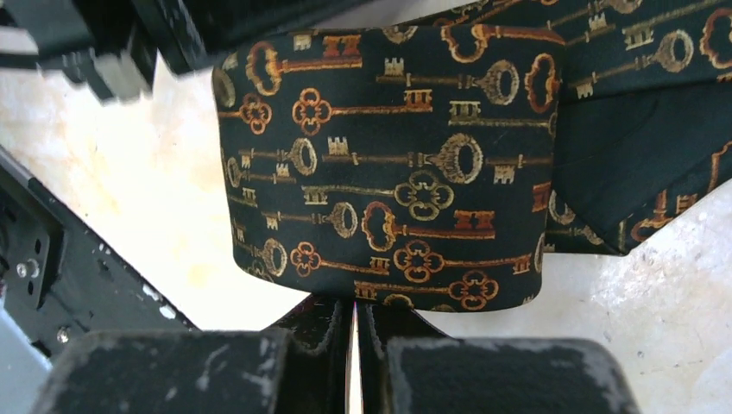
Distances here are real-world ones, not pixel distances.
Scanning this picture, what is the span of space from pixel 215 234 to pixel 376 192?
12.6cm

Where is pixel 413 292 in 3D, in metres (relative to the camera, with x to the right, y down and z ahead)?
(0.011, 0.020, 0.090)

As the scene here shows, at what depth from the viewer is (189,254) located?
0.642 feet

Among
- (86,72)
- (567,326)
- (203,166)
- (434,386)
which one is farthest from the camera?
(203,166)

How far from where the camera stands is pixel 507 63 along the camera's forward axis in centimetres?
7.8

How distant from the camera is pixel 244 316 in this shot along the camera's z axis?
0.607ft

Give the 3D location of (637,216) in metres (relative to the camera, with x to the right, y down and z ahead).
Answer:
(0.077, 0.002, 0.105)

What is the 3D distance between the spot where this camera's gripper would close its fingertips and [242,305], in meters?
0.07

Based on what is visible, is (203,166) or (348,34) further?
(203,166)

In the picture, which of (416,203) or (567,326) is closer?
(416,203)

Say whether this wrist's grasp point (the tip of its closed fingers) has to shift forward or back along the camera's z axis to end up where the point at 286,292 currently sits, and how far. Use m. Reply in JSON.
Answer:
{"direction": "forward", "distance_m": 0.023}

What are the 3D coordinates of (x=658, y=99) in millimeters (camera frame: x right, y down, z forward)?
(78, -29, 98)

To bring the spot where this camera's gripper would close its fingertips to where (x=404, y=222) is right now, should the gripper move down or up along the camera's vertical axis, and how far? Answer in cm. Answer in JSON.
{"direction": "up", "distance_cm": 1.7}

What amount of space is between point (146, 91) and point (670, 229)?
0.465 feet

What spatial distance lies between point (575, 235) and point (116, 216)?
9.28 inches

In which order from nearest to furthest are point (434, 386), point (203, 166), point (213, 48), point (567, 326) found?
point (434, 386), point (213, 48), point (567, 326), point (203, 166)

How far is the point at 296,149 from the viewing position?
9.0 cm

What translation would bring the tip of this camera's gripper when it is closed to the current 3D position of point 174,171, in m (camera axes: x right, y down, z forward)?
(-0.094, -0.040, 0.042)

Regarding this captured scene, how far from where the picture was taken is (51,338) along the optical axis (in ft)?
0.84

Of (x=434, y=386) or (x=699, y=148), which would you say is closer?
(x=434, y=386)

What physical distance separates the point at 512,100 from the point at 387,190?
3.3 centimetres

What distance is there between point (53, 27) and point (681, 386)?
18.2 centimetres

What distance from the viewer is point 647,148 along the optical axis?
0.10 m

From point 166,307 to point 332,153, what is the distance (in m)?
0.17

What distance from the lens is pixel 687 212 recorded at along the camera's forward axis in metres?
0.10

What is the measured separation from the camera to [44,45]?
7.0cm

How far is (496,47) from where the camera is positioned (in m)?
0.08
